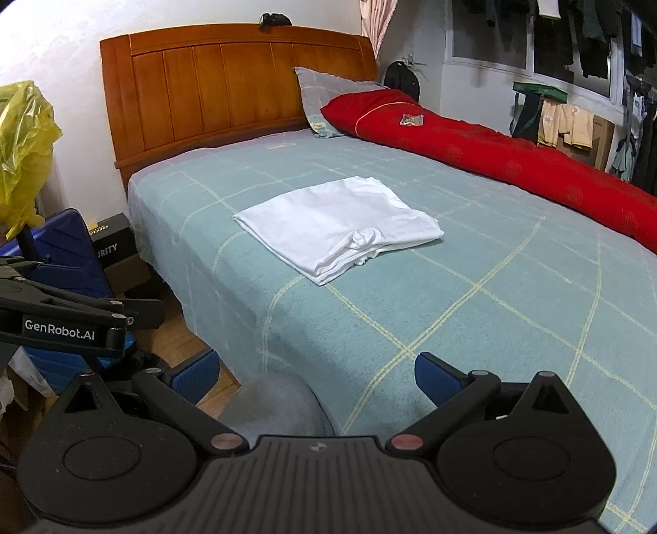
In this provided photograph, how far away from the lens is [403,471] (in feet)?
0.15

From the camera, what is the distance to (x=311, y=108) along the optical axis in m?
1.21

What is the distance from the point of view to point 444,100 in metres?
2.24

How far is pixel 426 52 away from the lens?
1.87 meters

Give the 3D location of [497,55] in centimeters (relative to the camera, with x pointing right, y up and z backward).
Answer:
(145.2, 188.6, -166.4)

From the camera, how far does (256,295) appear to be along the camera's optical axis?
38.8cm

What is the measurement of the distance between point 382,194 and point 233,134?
0.88 metres

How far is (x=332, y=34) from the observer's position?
1.23 metres

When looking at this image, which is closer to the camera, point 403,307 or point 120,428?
point 120,428

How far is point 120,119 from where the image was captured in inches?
31.52

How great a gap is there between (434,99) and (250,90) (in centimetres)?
190.1

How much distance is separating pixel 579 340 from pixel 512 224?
1.040ft

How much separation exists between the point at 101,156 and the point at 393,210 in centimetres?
110.6

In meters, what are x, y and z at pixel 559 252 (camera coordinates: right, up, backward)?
(0.443, 0.060, -0.437)

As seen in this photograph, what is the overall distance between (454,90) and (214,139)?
7.268 ft

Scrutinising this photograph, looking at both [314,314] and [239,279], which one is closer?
[314,314]

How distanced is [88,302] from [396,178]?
704mm

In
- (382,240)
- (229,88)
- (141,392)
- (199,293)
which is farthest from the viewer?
(229,88)

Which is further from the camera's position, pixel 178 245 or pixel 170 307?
pixel 170 307

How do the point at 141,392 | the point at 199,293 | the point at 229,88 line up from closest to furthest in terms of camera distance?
1. the point at 141,392
2. the point at 199,293
3. the point at 229,88

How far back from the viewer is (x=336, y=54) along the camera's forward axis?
129.7 centimetres

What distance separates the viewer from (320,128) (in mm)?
1203

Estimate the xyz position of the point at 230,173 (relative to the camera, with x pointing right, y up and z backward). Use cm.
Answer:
(-22.9, 28.5, -72.4)
